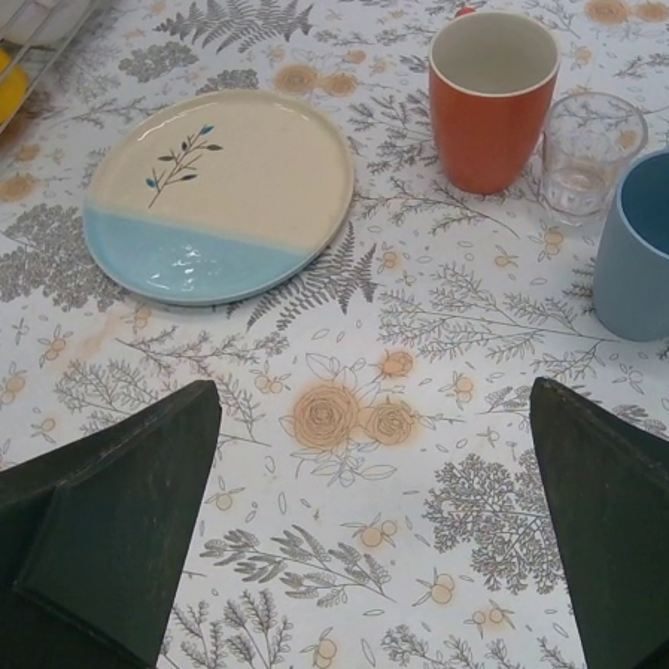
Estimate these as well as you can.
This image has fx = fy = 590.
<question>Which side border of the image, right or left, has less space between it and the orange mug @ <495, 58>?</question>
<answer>Right.</answer>
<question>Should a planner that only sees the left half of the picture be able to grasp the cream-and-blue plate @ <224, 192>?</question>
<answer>Yes.</answer>
